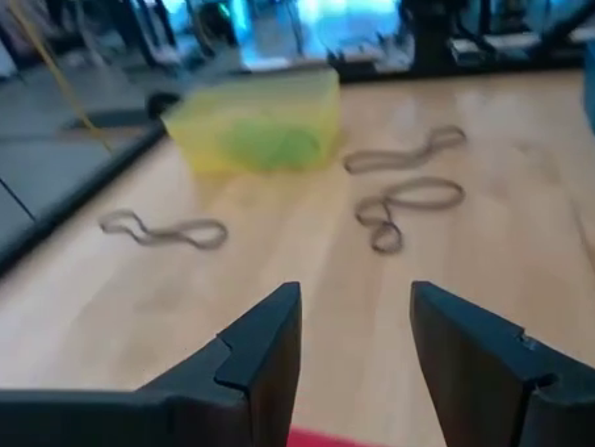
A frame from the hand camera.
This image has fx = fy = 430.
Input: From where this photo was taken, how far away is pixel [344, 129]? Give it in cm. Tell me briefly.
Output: 53.2 centimeters, roughly.
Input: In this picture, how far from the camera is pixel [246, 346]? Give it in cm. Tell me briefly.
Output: Roughly 7.1 centimeters.
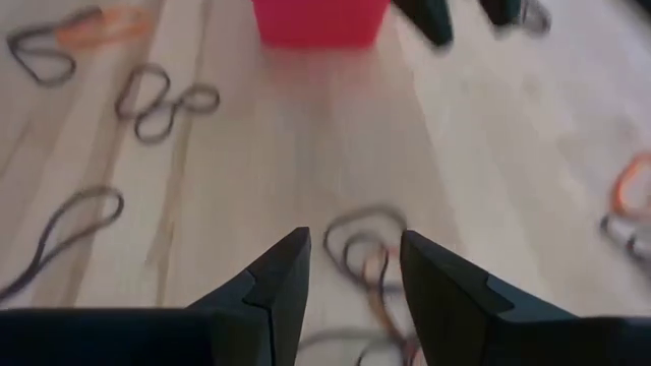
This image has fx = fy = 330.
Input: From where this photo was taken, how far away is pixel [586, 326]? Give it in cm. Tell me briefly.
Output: 4.1 centimeters, roughly.
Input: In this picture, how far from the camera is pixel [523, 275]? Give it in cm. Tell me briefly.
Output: Roughly 21.0 centimeters.
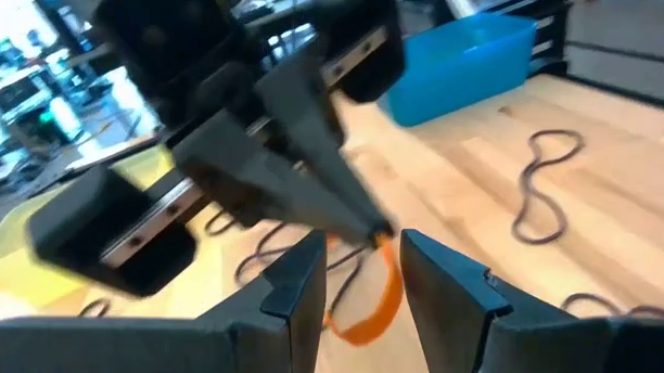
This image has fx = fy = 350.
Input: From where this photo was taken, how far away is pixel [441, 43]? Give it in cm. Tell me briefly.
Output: 49.2 centimeters, roughly.
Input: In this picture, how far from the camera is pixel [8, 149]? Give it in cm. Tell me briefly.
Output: Roughly 353.6 centimeters.
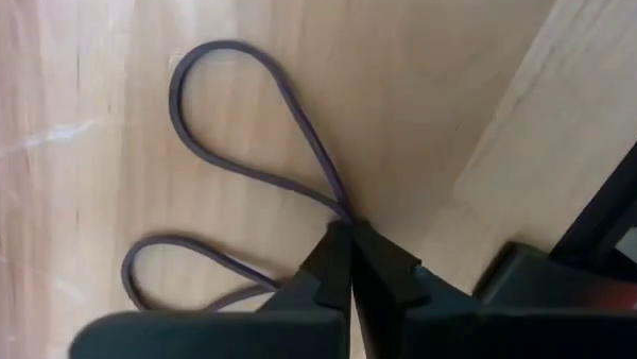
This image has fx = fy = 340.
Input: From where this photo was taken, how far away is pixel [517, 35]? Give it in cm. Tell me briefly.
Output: 8.2 centimeters, roughly.
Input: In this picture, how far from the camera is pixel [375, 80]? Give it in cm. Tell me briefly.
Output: Roughly 8.6 centimeters.
